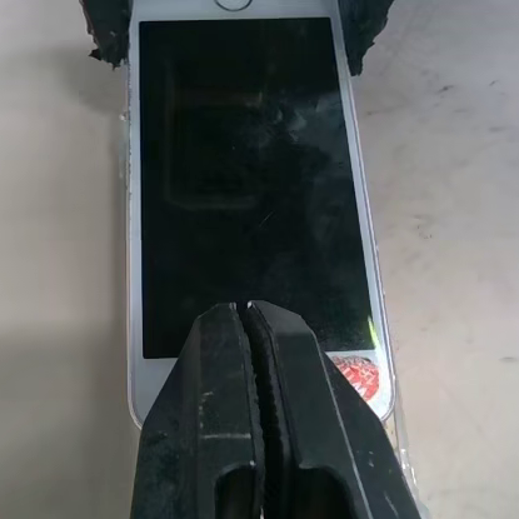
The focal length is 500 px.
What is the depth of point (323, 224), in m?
0.109
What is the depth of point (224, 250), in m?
0.109
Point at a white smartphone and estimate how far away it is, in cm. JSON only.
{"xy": [246, 209], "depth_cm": 11.1}
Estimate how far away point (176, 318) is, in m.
0.104
